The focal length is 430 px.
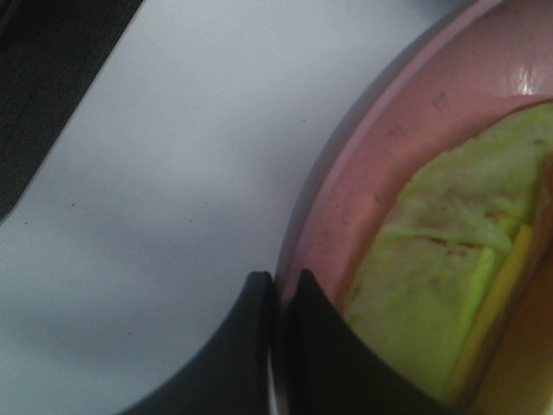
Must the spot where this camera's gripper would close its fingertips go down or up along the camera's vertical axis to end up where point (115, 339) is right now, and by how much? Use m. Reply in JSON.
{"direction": "down", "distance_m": 0.047}

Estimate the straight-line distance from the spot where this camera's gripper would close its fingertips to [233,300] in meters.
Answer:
0.126

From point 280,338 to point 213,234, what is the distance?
0.420 ft

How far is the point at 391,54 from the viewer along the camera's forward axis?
0.227 meters

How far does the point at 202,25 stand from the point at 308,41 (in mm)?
51

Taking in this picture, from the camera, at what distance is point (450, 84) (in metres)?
0.124

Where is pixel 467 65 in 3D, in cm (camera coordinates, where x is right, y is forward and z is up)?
(5.4, 12.3, 3.5)

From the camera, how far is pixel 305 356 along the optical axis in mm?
77

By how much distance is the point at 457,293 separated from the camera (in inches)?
5.20

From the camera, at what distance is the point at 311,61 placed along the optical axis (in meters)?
0.216

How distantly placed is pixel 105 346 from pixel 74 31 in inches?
30.50

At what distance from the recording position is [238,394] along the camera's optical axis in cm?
6.4

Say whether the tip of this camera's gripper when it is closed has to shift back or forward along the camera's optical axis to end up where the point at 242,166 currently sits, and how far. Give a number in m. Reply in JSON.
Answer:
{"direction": "forward", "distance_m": 0.099}

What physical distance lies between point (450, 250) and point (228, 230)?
0.124 m

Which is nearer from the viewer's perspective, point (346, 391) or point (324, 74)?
point (346, 391)

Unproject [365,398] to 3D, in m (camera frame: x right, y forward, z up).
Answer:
(0.013, 0.063, -0.030)

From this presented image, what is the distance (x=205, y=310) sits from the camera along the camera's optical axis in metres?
0.237

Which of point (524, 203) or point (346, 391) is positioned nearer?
point (346, 391)

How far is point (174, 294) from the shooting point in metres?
0.230

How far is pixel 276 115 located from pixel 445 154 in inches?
4.08

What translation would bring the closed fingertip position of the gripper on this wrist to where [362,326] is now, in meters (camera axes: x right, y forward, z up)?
(0.026, 0.010, -0.009)

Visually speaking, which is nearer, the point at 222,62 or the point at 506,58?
the point at 506,58

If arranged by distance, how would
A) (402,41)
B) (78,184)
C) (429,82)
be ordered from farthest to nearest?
(402,41) → (78,184) → (429,82)

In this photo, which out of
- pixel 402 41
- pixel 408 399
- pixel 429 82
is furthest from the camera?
pixel 402 41

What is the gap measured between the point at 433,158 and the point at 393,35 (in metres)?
0.117

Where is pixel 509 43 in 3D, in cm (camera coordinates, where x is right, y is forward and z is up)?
(6.6, 12.4, 4.2)

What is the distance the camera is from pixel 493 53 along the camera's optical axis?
0.406 ft
